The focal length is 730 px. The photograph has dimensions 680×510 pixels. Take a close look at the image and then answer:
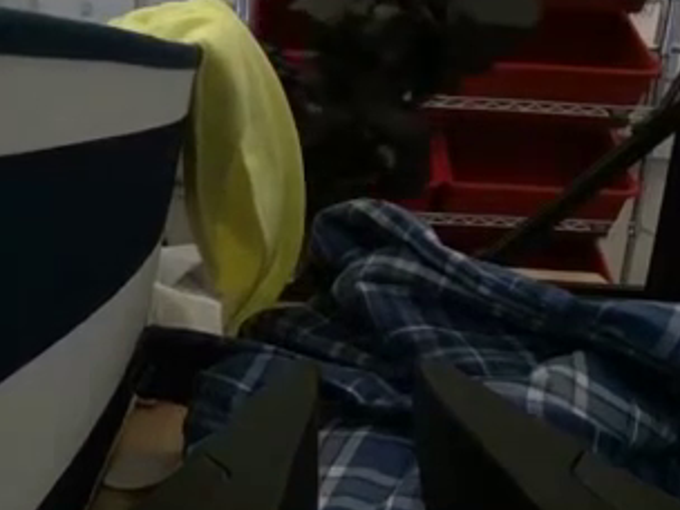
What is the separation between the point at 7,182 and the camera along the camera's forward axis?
169 mm

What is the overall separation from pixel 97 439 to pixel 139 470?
0.371 ft

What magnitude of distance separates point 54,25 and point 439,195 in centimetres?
212.0

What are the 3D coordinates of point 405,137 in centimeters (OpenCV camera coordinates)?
(4.0, -7.1, 44.5)

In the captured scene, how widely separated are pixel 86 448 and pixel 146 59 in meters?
0.163

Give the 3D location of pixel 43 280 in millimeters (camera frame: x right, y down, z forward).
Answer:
(-85, 7, 203)

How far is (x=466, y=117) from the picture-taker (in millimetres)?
2364

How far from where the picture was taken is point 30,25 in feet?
0.532

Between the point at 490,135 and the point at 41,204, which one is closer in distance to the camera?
the point at 41,204

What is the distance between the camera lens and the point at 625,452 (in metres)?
0.246

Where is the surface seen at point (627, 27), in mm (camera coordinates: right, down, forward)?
(928, -734, 2390)

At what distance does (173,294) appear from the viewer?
21.41 inches

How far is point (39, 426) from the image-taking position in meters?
0.228

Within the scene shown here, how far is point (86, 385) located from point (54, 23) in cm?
14.7

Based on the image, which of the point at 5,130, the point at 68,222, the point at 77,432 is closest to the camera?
the point at 5,130

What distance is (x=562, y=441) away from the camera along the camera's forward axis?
0.078m

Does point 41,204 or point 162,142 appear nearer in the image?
point 41,204

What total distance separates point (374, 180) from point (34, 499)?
0.289 m

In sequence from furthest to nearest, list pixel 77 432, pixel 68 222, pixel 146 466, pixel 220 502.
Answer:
pixel 146 466, pixel 77 432, pixel 68 222, pixel 220 502

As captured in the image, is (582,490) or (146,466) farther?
(146,466)

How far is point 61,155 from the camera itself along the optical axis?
192 millimetres

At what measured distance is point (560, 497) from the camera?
0.217 feet

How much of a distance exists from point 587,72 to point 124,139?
2.236 metres
